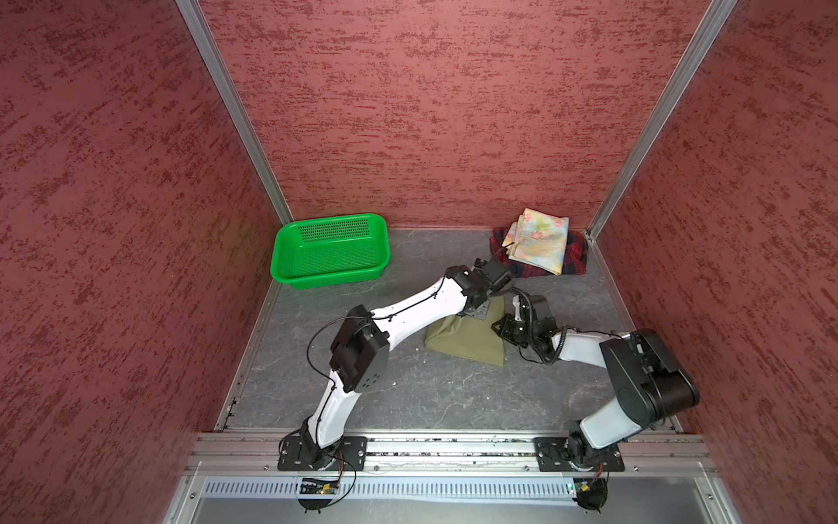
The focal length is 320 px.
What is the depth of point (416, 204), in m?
1.178
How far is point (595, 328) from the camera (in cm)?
98.1
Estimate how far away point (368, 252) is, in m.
1.162
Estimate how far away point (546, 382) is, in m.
0.873
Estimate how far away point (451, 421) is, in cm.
80.3
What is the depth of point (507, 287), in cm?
107.9
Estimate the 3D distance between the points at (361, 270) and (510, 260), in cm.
49.7
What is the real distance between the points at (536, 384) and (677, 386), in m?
0.436
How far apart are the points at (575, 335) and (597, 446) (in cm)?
22.1
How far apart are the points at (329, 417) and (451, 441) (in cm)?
34.7
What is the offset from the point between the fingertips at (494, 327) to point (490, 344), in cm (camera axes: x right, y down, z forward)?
-2.4, 3.5, -6.9
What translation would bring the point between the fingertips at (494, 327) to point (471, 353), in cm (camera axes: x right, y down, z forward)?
-7.9, 6.1, -6.9
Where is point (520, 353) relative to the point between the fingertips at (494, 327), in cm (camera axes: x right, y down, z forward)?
4.3, 4.4, -12.5
